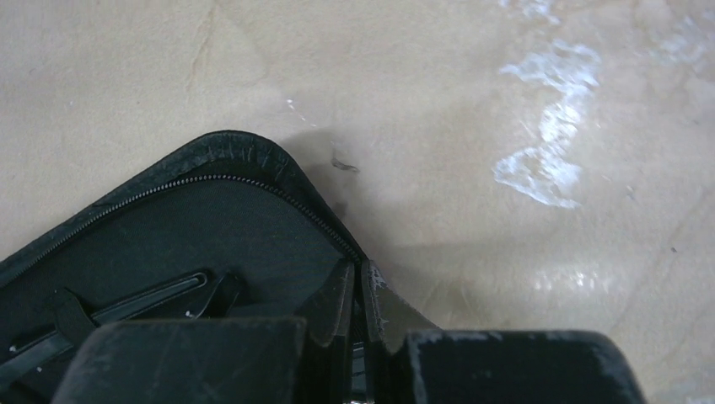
1. Could you estimate how far the spot at (610, 95) is from the camera?
12.8 cm
2. Compute the depth of the spot at (472, 282) in camera coordinates.
15.0 cm
3. Estimate depth: the spot at (475, 231).
14.7 cm
4. How far away from the viewer does the spot at (569, 177) sit?
13.6 cm
5. Give me the depth of the spot at (627, 286).
13.7 cm
